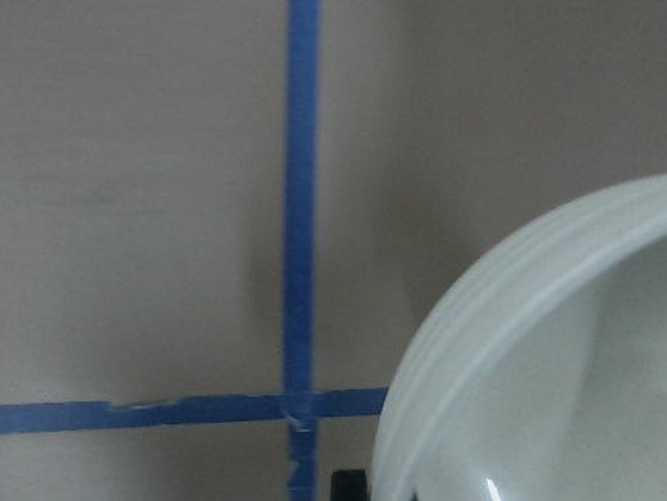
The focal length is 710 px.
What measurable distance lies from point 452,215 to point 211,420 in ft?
0.346

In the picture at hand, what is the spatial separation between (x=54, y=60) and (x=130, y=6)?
2.8 cm

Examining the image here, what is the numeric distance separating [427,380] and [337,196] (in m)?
0.091

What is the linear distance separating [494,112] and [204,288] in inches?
4.32

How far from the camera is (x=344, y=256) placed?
0.233 m

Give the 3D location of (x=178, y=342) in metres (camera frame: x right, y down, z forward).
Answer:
(-0.051, 0.030, 0.231)

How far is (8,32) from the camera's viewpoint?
208mm

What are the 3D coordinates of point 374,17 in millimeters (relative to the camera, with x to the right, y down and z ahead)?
(12, -72, 221)

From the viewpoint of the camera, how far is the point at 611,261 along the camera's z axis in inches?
7.37

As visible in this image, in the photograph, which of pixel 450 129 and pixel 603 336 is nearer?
pixel 603 336

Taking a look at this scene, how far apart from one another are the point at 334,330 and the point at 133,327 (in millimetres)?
66

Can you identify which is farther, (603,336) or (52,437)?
(52,437)

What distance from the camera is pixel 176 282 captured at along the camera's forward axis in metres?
0.227

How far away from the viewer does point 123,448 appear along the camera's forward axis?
23.4 cm

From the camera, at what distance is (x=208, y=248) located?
0.227m

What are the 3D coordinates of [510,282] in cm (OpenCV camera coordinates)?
(4.5, 0.8, 18.2)

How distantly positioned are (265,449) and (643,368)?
0.122 m

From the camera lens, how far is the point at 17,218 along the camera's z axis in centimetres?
21.8

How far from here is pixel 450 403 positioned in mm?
143

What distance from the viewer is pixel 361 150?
228 millimetres

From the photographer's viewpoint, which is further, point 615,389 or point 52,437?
point 52,437
